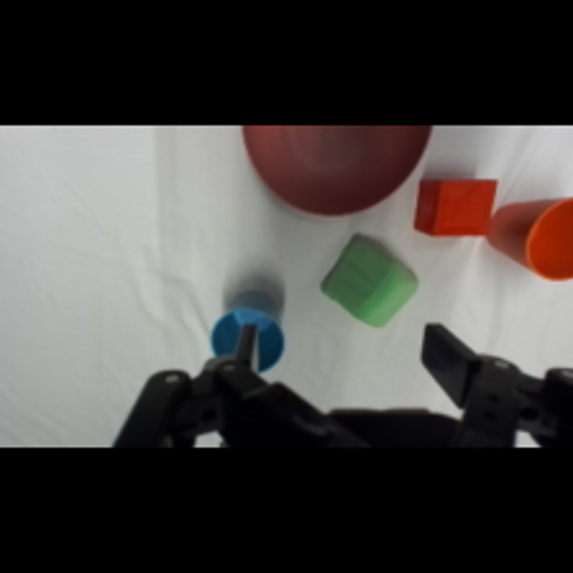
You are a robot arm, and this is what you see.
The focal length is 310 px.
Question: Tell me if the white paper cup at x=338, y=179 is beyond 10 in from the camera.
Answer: I can't spot any white paper cup.

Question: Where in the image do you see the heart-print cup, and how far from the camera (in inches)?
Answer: No heart-print cup in view, so I can't say.

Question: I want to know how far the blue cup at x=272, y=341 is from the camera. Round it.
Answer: About 15 in from the camera.

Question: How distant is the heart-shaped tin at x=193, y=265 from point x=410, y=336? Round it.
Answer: There isn't a heart-shaped tin in this view.

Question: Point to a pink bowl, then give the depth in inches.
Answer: x=336, y=164, 14 in

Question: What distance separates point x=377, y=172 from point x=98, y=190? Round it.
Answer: 13 in

